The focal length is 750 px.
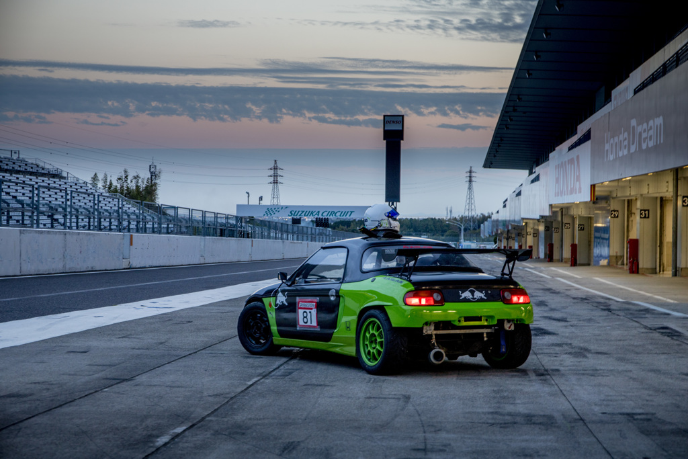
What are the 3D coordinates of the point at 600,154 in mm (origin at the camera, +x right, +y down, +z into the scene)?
(8882, -2584, 25891)

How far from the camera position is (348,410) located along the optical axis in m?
5.39

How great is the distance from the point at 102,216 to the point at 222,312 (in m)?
16.1

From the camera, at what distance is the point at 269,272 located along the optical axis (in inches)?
1094

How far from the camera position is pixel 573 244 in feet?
128

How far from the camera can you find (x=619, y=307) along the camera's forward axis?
14.3 m

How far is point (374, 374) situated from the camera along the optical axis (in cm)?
676

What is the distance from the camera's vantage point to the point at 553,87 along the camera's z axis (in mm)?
35750

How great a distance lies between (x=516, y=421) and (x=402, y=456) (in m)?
1.19

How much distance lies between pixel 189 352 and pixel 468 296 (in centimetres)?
333

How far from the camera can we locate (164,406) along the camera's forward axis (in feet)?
18.0

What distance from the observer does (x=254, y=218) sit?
4900 centimetres

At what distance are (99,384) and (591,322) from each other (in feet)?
26.2

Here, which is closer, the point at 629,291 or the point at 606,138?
the point at 629,291

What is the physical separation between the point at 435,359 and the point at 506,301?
3.05 ft

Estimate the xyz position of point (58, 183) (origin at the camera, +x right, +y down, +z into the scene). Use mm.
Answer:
(-22282, -3622, 58375)

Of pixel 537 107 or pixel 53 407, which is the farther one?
pixel 537 107

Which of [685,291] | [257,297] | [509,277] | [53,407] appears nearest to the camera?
[53,407]

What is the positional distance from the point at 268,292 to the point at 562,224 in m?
41.7

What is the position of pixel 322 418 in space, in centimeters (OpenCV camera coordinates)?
(-15, 130, 514)

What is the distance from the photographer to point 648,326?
35.8 ft

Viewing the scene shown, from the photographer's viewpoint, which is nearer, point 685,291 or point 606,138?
point 685,291

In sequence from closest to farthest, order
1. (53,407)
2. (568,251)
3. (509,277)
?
(53,407) → (509,277) → (568,251)
